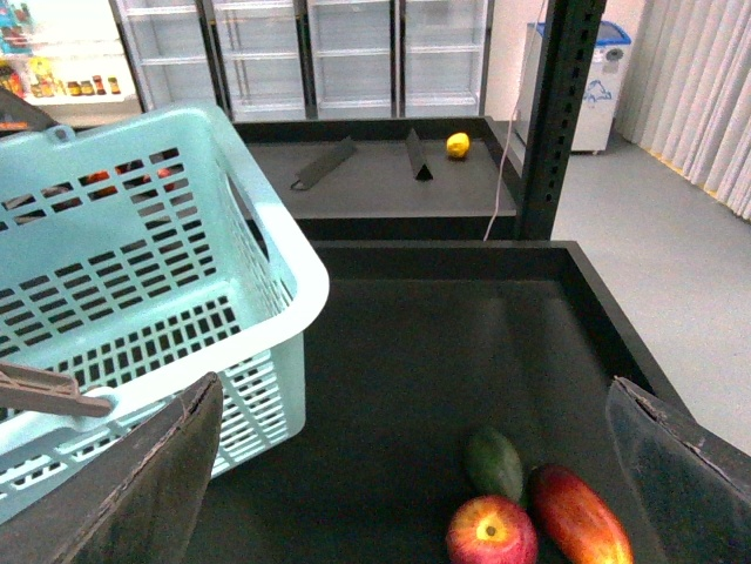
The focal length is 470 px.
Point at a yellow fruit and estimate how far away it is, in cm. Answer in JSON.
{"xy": [458, 146], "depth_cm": 135.3}
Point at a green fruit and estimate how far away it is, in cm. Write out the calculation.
Position in the image: (495, 462)
Endpoints: (464, 464), (521, 464)
Size in the image = 521 - 464 = 57 px
Actual size ≈ 6.1 cm
Distance from the camera = focal length * actual size / size in the image = 470 * 6.1 / 57 = 50.3 cm
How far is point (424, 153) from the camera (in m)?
1.422
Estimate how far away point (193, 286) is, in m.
0.503
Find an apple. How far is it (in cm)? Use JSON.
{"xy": [489, 532], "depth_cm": 41.0}
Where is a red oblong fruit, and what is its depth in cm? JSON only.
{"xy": [582, 517], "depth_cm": 43.2}
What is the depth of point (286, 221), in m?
0.296
